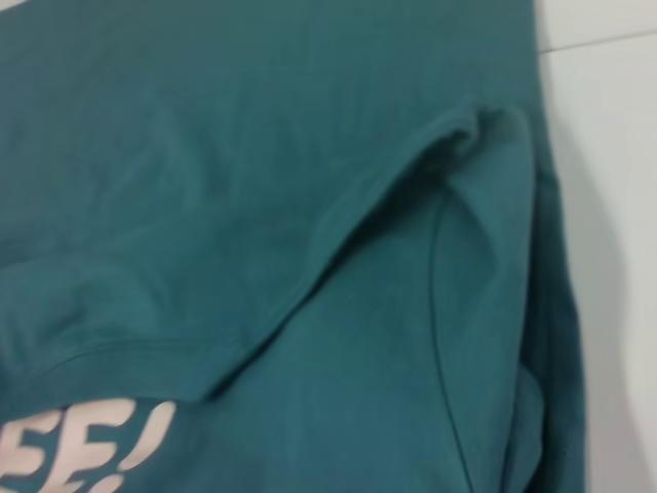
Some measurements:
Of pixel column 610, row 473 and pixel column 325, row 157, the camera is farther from pixel column 325, row 157.
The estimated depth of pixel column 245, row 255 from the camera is 0.31 meters.
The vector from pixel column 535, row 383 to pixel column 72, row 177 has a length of 0.30 meters.
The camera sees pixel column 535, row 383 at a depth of 0.22 meters.
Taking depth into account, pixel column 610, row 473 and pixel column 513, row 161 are 0.12 meters apart.
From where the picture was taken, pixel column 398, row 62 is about 0.34 meters away.
